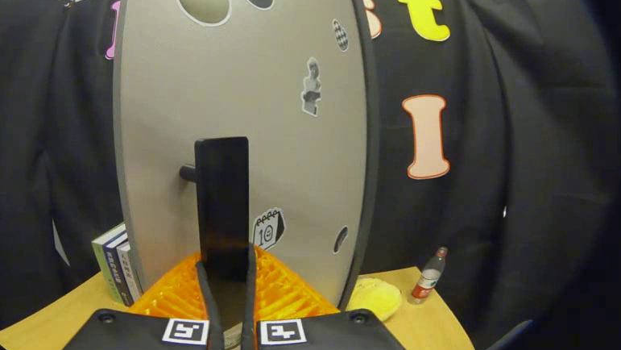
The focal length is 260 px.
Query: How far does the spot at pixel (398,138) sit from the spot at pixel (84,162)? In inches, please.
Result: Around 24.1 in, point to point.
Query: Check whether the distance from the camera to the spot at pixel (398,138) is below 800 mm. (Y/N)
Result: Y
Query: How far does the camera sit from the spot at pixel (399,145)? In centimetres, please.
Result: Maybe 44.3 cm.
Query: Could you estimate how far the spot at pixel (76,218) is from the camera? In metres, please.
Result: I'd estimate 0.401 m.
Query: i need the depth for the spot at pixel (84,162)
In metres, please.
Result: 0.392 m, roughly.
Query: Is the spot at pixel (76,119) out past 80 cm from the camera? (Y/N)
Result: N
